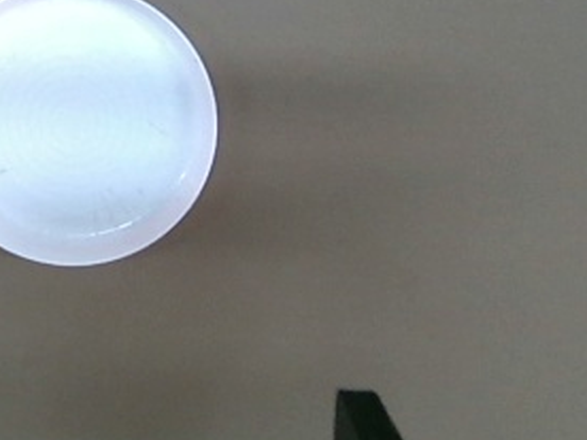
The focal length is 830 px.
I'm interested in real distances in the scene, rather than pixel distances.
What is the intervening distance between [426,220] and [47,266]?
0.856ft

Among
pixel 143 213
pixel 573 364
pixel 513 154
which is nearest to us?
pixel 143 213

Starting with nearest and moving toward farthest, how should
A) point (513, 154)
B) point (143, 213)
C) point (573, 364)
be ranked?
1. point (143, 213)
2. point (513, 154)
3. point (573, 364)

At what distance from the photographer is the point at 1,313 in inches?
21.95

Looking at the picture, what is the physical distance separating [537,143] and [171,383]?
0.302 meters

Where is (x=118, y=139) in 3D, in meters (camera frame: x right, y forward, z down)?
(-0.115, 0.532, -0.053)

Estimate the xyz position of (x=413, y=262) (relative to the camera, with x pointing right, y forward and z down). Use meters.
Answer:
(0.080, 0.600, 0.027)

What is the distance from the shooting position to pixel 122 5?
496 mm

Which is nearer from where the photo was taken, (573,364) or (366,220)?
(366,220)

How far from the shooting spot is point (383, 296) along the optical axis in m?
0.604

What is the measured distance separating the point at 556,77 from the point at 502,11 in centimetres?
5.9

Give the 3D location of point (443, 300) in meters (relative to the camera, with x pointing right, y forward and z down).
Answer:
(0.102, 0.613, 0.054)

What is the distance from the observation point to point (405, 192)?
1.908 ft

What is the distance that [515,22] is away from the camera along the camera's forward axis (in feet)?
1.829

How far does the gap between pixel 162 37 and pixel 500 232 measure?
271 mm

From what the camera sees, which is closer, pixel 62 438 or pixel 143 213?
pixel 143 213

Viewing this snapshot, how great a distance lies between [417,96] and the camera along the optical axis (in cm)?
56.1

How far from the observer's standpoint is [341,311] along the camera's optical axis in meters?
0.601

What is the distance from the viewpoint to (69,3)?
49.4 centimetres

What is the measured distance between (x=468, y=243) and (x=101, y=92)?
0.274 m

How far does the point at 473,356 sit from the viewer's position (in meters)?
0.631

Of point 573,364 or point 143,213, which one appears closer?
point 143,213

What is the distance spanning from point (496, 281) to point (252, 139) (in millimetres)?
202
